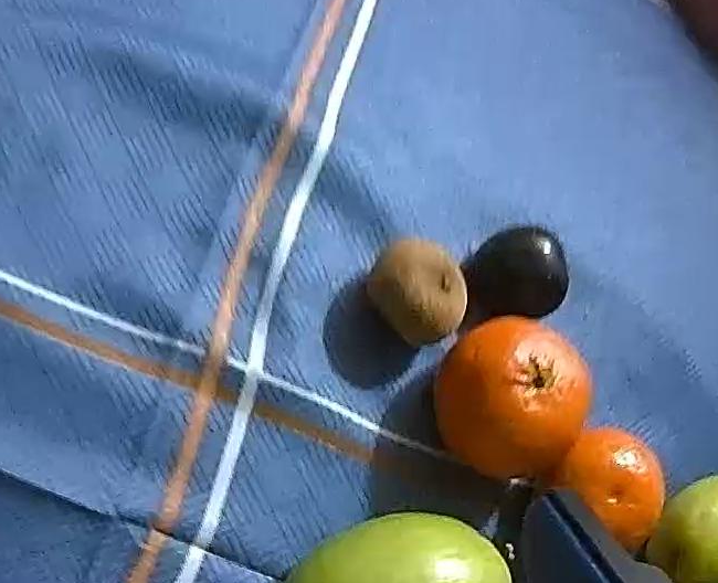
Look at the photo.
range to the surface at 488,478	18.0 centimetres
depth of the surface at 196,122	17.5 centimetres
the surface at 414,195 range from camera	19.4 centimetres
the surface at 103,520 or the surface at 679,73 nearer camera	The surface at 103,520
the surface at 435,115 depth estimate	20.6 centimetres
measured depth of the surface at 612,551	9.5 centimetres
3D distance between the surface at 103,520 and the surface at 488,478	10.2 centimetres
